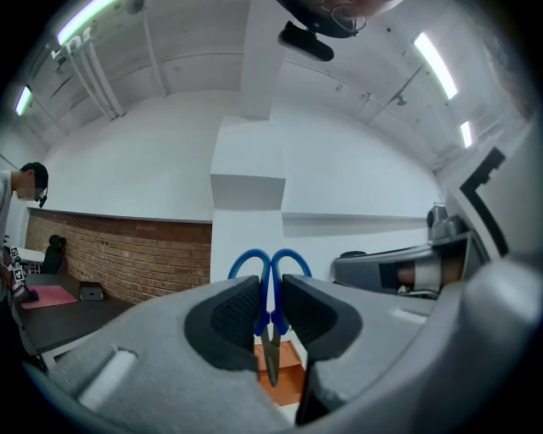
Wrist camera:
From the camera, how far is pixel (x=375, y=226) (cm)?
About 113.3 centimetres
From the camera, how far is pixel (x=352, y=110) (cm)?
About 144.2 centimetres
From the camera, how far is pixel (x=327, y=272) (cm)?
About 90.5 centimetres
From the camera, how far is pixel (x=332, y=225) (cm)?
About 103.4 centimetres
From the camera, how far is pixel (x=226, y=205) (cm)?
About 72.0 centimetres
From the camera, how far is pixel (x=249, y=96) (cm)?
About 64.7 centimetres
